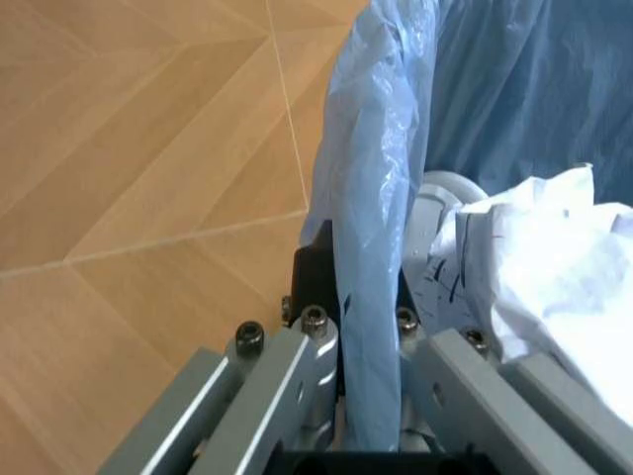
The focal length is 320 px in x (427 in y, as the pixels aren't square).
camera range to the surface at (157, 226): 558 mm
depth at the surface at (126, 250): 536 mm
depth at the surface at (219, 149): 631 mm
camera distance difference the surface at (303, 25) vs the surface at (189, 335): 325 mm
